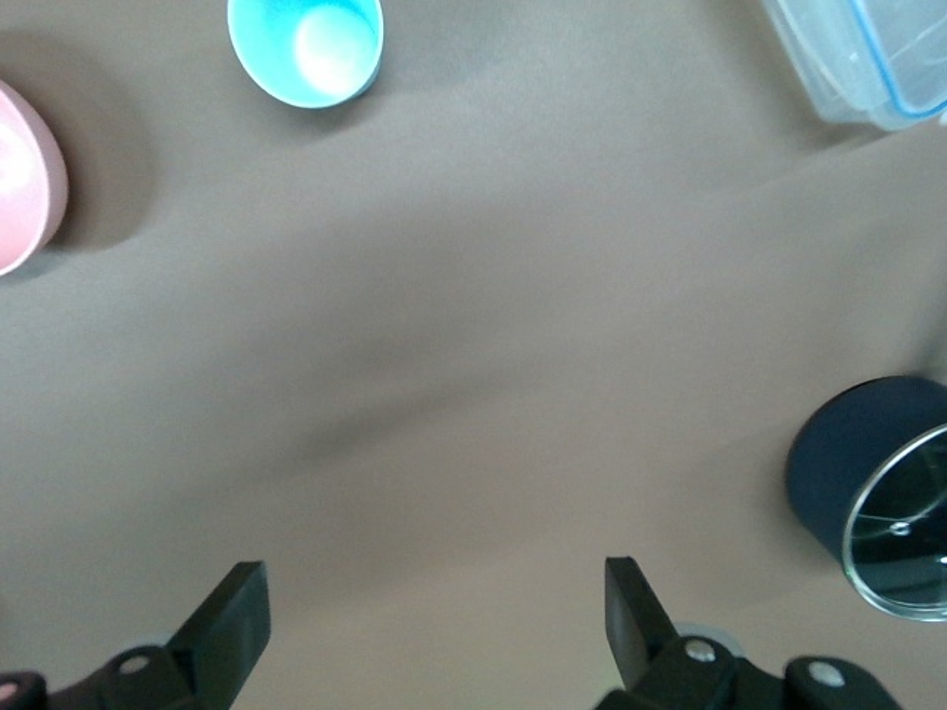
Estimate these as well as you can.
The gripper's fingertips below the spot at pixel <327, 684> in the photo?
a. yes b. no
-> b
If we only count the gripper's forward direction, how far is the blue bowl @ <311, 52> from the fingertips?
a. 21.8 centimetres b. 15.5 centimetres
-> a
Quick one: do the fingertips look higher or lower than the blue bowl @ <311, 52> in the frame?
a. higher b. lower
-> b
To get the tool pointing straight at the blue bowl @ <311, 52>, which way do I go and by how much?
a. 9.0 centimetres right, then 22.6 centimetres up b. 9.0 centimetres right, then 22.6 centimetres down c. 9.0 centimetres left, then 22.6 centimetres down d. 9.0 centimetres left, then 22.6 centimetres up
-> d
